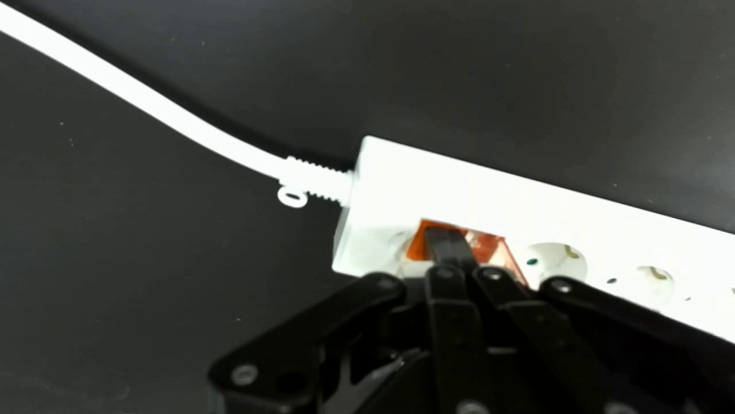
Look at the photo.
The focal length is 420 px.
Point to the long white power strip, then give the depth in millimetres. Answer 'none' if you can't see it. column 448, row 184, 179 mm
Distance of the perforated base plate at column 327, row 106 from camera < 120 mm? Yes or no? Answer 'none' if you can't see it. none
